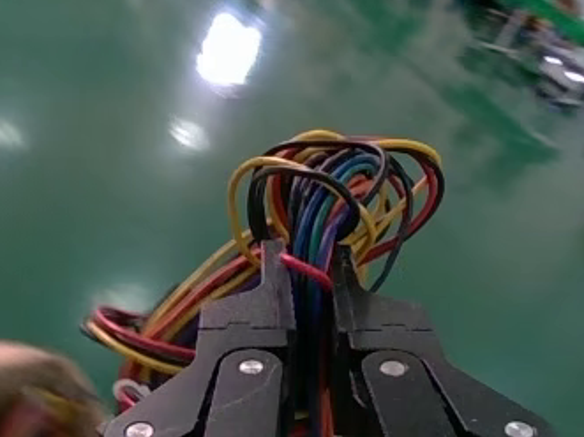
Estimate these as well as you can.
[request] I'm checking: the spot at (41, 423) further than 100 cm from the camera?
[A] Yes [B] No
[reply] [B] No
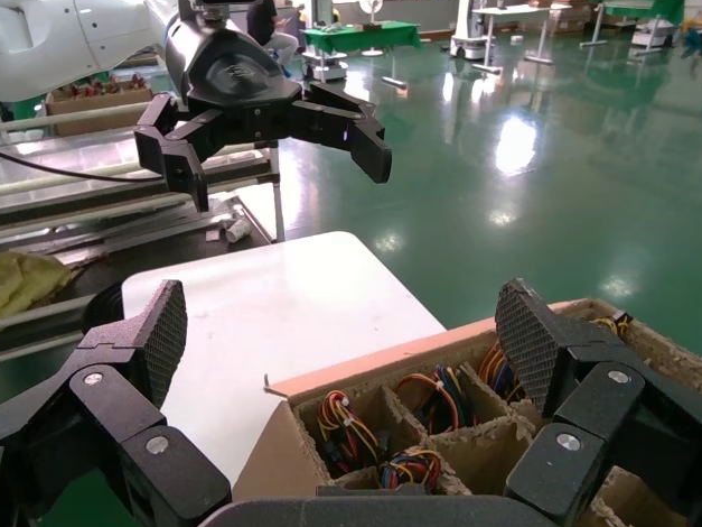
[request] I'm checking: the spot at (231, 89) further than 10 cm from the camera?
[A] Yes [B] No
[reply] [A] Yes
